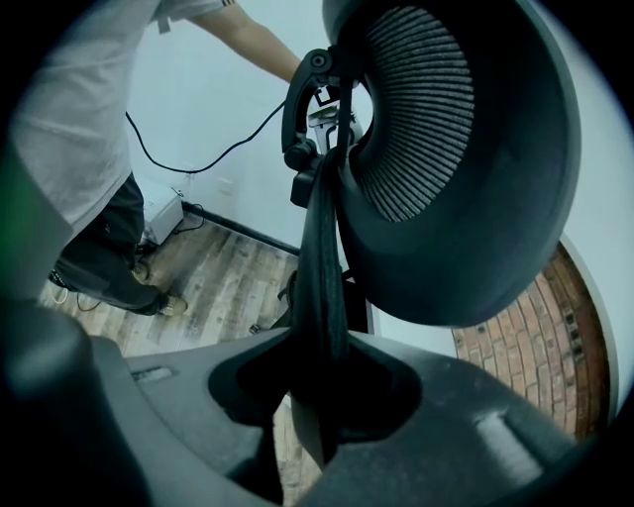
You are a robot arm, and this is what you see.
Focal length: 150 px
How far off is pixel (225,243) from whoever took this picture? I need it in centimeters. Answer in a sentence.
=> Pixel (225,243) lies at roughly 108.6 cm from the camera.
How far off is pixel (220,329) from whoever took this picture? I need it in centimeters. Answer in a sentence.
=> Pixel (220,329) lies at roughly 76.8 cm from the camera.
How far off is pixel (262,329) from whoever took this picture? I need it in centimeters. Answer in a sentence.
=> Pixel (262,329) lies at roughly 90.0 cm from the camera.
